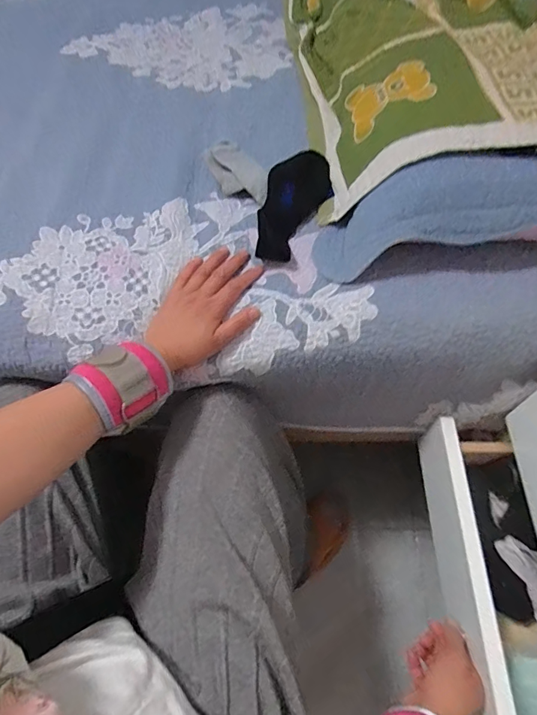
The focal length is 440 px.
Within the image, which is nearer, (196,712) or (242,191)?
(196,712)

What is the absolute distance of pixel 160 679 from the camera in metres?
0.35

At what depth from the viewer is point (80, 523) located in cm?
49.9

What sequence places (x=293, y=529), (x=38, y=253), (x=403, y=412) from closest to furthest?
(x=38, y=253)
(x=403, y=412)
(x=293, y=529)

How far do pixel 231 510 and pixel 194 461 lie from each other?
0.06 m

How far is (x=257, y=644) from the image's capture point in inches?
15.33

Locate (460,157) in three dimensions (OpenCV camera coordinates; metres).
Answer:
(0.198, -0.207, 0.453)

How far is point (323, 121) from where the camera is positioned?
2.091 feet

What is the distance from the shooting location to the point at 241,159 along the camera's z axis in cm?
58.3

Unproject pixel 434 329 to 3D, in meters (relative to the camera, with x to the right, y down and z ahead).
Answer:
(0.182, -0.031, 0.482)

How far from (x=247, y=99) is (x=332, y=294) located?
0.40m

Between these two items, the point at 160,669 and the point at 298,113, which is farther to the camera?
the point at 298,113

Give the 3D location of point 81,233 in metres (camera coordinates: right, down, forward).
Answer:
(-0.230, -0.154, 0.541)

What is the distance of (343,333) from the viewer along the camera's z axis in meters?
0.49

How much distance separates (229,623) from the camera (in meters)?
0.40

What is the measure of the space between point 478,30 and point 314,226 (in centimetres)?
34.1

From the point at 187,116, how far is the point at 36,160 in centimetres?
22.9

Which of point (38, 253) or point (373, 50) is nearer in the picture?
point (38, 253)

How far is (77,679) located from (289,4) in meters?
1.06

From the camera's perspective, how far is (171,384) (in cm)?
46.4

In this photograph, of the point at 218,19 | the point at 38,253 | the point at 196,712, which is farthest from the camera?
the point at 218,19

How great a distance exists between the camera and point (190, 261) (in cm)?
53.3

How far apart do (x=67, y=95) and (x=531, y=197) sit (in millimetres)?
715
